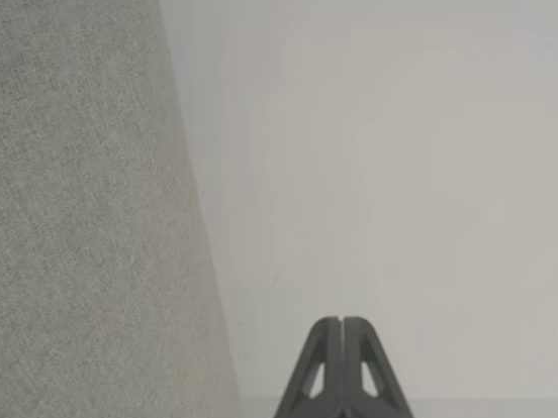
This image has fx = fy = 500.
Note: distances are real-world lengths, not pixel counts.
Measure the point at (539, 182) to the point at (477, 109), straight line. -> 3.5 in
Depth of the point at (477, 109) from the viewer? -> 16.5 in
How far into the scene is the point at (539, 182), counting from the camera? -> 16.9 in
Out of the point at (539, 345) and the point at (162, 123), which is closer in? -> The point at (162, 123)
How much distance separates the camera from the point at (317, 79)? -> 17.3 in
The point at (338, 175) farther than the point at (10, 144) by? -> 10.6 in
